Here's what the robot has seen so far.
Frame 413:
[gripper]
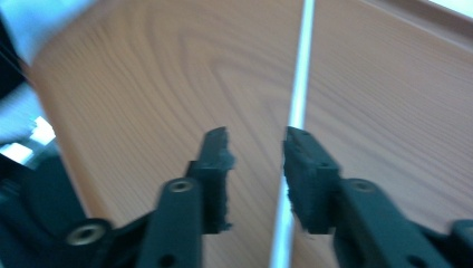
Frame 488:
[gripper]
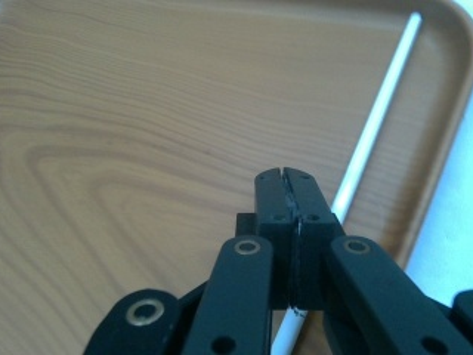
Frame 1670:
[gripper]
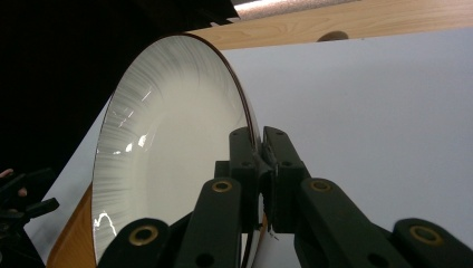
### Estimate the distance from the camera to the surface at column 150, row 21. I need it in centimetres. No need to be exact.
126 cm

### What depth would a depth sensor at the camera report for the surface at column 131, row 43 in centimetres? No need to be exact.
119 cm

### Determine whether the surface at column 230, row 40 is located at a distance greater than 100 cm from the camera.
No

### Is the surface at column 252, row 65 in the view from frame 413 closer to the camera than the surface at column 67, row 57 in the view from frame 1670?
Yes

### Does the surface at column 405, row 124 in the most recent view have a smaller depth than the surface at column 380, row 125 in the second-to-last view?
No

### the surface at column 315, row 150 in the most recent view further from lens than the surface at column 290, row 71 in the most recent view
No

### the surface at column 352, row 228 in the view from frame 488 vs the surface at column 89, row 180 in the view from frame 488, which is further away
The surface at column 89, row 180 in the view from frame 488

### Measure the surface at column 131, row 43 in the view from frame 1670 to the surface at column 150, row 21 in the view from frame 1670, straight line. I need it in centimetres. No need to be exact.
17 cm

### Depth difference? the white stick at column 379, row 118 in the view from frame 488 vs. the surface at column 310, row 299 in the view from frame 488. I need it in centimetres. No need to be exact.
3 cm

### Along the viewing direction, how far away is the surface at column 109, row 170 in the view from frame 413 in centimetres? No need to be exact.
19 cm

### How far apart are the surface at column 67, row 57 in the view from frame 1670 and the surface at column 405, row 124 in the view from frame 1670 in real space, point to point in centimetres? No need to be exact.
117 cm

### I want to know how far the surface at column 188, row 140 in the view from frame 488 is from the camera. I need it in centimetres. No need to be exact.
15 cm

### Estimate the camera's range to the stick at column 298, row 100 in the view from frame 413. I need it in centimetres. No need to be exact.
17 cm

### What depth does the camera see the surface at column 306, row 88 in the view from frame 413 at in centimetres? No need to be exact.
17 cm

